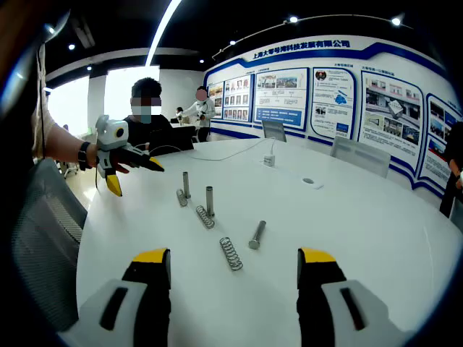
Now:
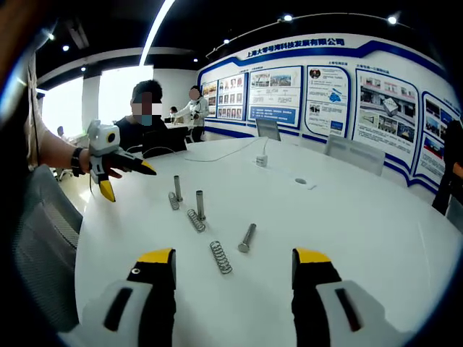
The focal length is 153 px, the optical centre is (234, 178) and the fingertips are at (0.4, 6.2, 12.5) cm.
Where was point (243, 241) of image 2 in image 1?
[253, 237]
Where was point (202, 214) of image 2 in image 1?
[212, 210]
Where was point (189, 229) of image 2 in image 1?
[198, 225]
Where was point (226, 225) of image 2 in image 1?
[235, 222]
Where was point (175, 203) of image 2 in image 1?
[183, 200]
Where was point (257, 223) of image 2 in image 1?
[266, 221]
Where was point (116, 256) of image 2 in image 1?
[120, 252]
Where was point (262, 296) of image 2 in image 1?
[271, 293]
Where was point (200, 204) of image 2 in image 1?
[209, 200]
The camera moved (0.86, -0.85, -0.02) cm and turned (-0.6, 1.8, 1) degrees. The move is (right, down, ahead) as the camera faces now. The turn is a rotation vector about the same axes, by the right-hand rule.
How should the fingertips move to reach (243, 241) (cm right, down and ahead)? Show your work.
Match in image 1: (253, 237)
Lens distortion: small
Corrected for the turn = (253, 237) rotated by (0.6, -1.8, -1) degrees = (249, 235)
Disparity in x = 249 - 243 = 6 px, too small to triangulate
Estimated depth ~ 21.5 cm
Right of the camera ~ 1.4 cm
Down from the camera ~ 9.3 cm
Offset = (right, down, depth) - fingertips = (1.4, 9.3, 21.5) - (0.4, 6.2, 12.5) = (1.0, 3.1, 9.0) cm
Between the fingers? no
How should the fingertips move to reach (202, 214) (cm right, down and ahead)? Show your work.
Match in image 1: (212, 210)
Lens distortion: small
Corrected for the turn = (212, 210) rotated by (0.6, -1.8, -1) degrees = (208, 209)
Disparity in x = 208 - 202 = 6 px, too small to triangulate
Estimated depth ~ 26.8 cm
Right of the camera = (x - centre x) * depth / focal length = (202 - 234) * 26.8 / 153 = -5.6 cm
Down from the camera = (y - centre y) * depth / focal length = (214 - 178) * 26.8 / 153 = 6.3 cm
Offset = (right, down, depth) - fingertips = (-5.6, 6.3, 26.8) - (0.4, 6.2, 12.5) = (-6.0, 0.1, 14.3) cm
Between the fingers? no
